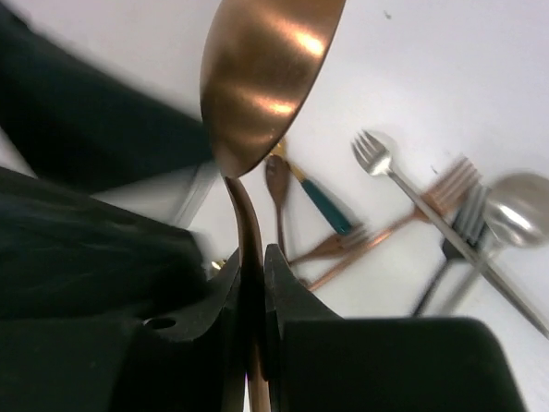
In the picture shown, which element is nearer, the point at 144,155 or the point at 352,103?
the point at 144,155

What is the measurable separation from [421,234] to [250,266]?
0.223m

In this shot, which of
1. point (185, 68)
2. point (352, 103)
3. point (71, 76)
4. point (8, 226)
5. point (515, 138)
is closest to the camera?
point (8, 226)

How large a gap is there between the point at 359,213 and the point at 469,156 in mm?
105

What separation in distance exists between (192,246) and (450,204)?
0.259 m

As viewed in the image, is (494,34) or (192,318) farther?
(494,34)

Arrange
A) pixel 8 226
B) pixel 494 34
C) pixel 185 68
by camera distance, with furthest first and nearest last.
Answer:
pixel 185 68 > pixel 494 34 > pixel 8 226

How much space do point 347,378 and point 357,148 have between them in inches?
13.62

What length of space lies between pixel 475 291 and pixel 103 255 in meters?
0.266

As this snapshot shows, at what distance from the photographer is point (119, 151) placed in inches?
4.38

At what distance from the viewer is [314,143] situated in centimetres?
40.1

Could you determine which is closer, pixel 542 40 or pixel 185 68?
pixel 542 40

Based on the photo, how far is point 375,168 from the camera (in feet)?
1.107

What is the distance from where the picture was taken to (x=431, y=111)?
31.4cm

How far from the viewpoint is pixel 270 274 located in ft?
0.351

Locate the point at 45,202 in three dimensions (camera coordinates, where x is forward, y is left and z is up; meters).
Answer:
(0.066, 0.042, 0.001)

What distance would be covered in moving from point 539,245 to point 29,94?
28.8 centimetres

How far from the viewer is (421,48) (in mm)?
333

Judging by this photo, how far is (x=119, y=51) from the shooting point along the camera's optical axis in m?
0.468

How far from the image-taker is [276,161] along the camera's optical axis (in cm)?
41.8

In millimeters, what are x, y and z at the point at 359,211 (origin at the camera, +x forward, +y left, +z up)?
(343, -80, -5)

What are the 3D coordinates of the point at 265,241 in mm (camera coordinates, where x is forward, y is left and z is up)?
(422, 10, -41)

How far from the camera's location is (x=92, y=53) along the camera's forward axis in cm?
45.3
